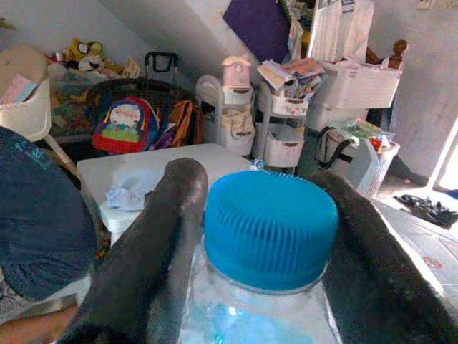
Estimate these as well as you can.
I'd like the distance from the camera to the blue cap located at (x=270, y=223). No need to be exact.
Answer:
Seen from the camera, the blue cap located at (x=270, y=223) lies at a depth of 6cm.
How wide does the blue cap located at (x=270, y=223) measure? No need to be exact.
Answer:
Side to side, the width of the blue cap located at (x=270, y=223) is about 3cm.
